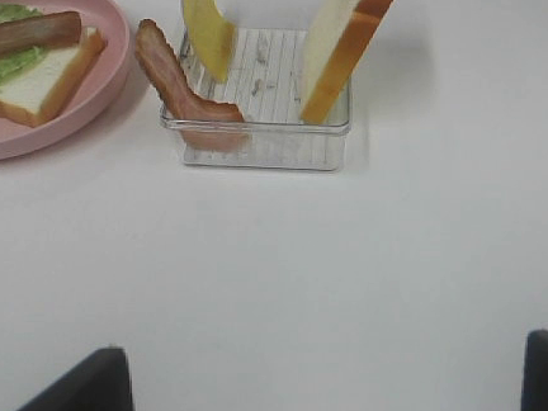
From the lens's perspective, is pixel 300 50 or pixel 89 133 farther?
pixel 300 50

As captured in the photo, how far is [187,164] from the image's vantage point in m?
0.481

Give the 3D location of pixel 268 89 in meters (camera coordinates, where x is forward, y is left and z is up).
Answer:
(0.531, 0.004, 0.097)

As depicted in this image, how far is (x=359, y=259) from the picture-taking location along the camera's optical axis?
1.373 feet

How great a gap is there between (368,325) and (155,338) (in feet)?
0.426

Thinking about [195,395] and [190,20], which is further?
[190,20]

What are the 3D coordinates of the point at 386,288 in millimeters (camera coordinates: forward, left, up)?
(402, -72, -53)

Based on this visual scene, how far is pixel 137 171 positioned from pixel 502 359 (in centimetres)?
28.6

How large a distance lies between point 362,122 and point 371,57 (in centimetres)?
8.2

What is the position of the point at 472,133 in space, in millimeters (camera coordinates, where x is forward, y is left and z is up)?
(488, -155, 56)

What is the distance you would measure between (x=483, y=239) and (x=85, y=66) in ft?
1.145

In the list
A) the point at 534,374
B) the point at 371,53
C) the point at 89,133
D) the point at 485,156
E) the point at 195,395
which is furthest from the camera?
the point at 371,53

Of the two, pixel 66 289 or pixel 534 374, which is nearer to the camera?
pixel 534 374

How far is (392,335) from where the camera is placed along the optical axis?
38.1cm

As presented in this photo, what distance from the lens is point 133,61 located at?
1.838ft

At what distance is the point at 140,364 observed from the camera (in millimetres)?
379

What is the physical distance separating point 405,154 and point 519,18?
211 millimetres

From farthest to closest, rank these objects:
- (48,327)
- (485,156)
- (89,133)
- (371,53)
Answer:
(371,53) → (89,133) → (485,156) → (48,327)

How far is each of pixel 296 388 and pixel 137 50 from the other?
240 millimetres

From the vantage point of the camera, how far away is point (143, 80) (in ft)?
1.787

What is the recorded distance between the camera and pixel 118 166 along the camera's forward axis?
48.3cm

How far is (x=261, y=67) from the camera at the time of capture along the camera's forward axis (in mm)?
549

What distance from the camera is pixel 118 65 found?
1.672 ft
